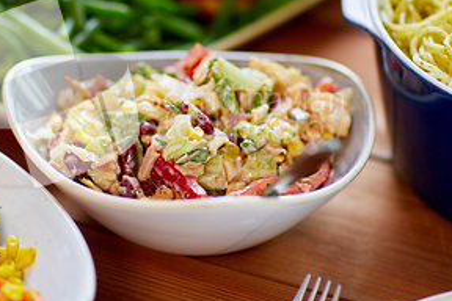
Query: For this image, determine the depth of the vegetable salad in bowl at pixel (193, 129).
A: 663 millimeters
B: 472 millimeters
Result: B
Query: Give the depth of the white bowl at pixel (195, 212) relative to the camera.
A: 807 millimeters
B: 432 millimeters
Result: B
Query: How far is the vegetable salad in bowl at pixel (193, 129) to the white bowl at pixel (195, 212)?
A: 24 millimeters
B: 11 millimeters
C: 53 millimeters
D: 5 millimeters
Result: C
Query: In the real world, how long is the vegetable salad in bowl at pixel (193, 129)?
A: 161 millimeters
B: 106 millimeters
Result: A
